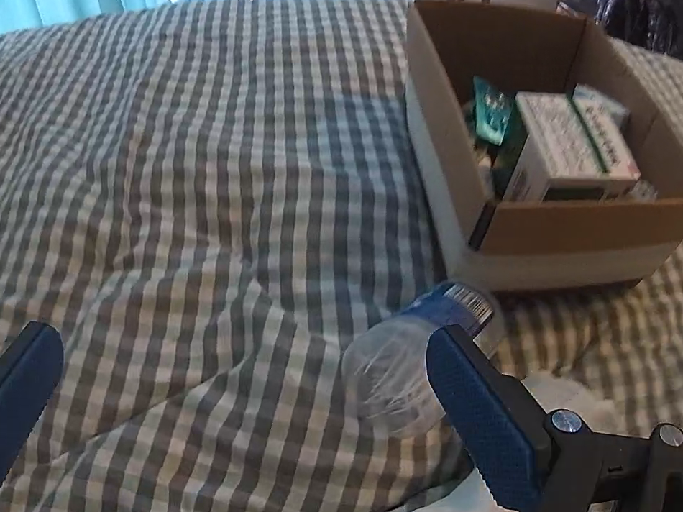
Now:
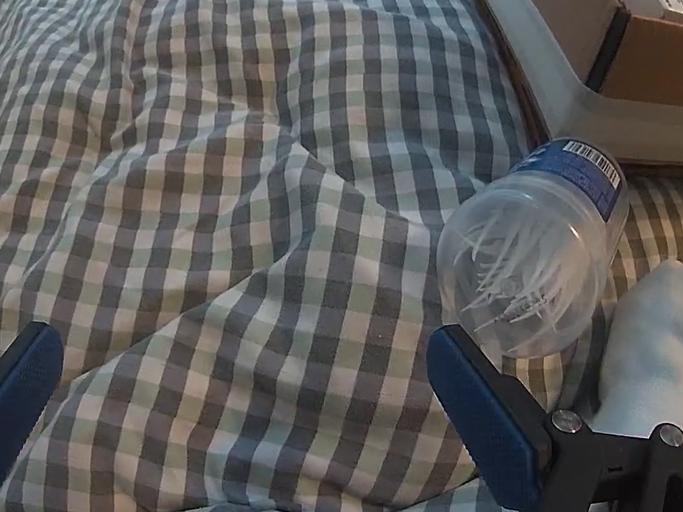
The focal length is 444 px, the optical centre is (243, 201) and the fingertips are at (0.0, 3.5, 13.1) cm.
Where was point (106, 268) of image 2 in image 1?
[113, 364]
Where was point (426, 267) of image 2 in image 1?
[335, 375]
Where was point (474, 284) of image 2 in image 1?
[370, 387]
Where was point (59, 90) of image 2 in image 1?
[73, 218]
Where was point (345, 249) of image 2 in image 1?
[280, 362]
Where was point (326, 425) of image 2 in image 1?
[264, 476]
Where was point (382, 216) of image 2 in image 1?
[308, 339]
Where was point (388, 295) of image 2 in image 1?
[306, 393]
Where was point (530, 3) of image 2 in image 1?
[441, 172]
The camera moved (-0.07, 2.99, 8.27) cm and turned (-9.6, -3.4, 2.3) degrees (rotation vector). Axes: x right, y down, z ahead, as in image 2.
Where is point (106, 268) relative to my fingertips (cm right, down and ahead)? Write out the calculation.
Match in image 1: (113, 364)
Lens distortion: too large to triangulate
Depth by eye ~ 19.1 cm
Right of the camera ~ -6.2 cm
Down from the camera ~ 3.0 cm
Offset = (right, down, depth) - fingertips = (-6.2, 3.0, 19.1) - (0.0, 3.5, 13.1) = (-6.2, -0.5, 6.0) cm
If I closed now, would that point be between the fingertips? no
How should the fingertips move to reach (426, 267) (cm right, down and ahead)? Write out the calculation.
Match in image 1: (335, 375)
Lens distortion: noticeable, but triangulation still works here
With the camera's turn undone = (335, 375) rotated by (9.6, 3.4, -2.3) degrees = (363, 291)
Shift in x = 363 - 426 = -63 px
Pixels from centre = 363 - 243 = 120 px
Depth = (focal length * move right - pixels from centre * move ahead) / shift = (444 * (-0.07) - 120 * 8.27) / (-63) = (-31.08 - 992.4) / (-63) = -1023.48 / (-63) = 16.2 cm
Right of the camera ~ 7.2 cm
Down from the camera ~ 2.6 cm
Offset = (right, down, depth) - fingertips = (7.2, 2.6, 16.2) - (0.0, 3.5, 13.1) = (7.2, -0.9, 3.1) cm
If I closed now, would that point be between the fingertips? no
